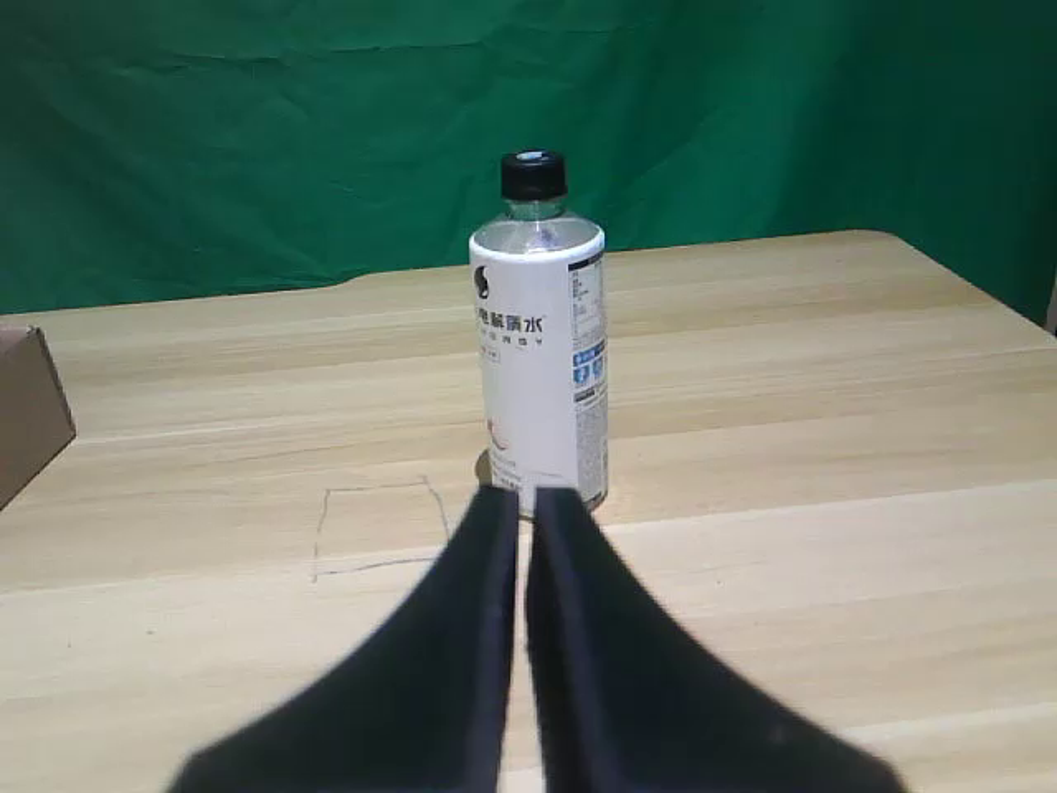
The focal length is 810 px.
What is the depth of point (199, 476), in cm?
49.3
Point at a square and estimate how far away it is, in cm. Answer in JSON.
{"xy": [379, 526], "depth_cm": 44.0}
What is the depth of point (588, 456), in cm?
42.2
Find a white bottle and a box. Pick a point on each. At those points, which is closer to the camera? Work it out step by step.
White bottle: pixel (540, 339), depth ~ 38.2 cm
Box: pixel (30, 407), depth ~ 49.8 cm
Compare the depths: 38.2 < 49.8
Answer: white bottle
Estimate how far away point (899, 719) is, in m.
0.32
